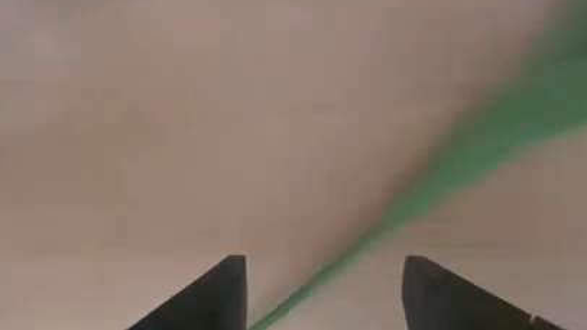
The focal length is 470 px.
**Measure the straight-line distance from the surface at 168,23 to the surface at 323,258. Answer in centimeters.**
approx. 9.7 cm

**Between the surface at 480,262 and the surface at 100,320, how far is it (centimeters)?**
approx. 15.9 cm

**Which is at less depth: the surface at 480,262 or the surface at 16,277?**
the surface at 480,262

